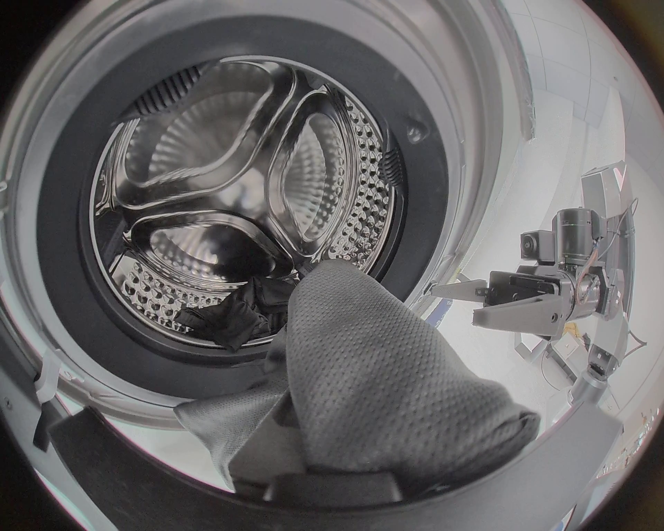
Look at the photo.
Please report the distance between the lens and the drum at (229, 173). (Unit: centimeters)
25.9
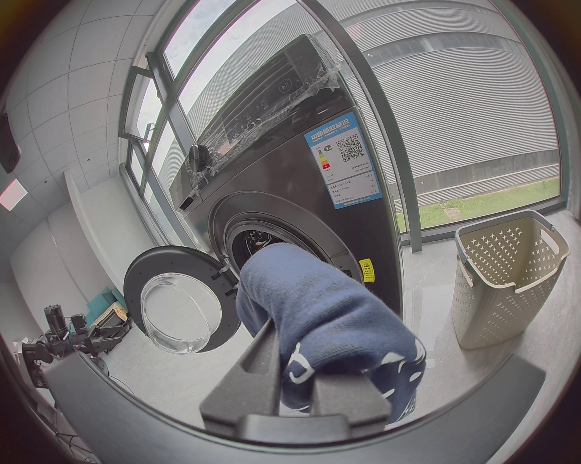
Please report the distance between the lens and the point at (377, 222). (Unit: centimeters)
19.9
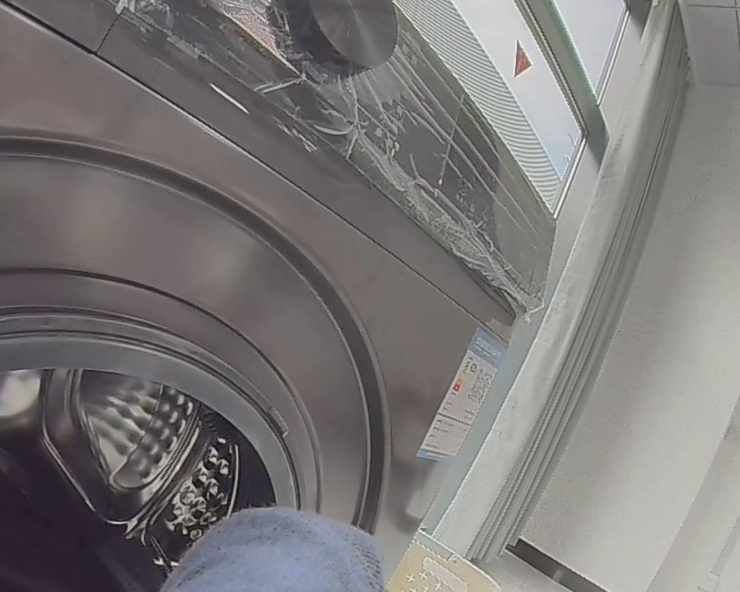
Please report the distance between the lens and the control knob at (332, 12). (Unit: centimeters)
20.3
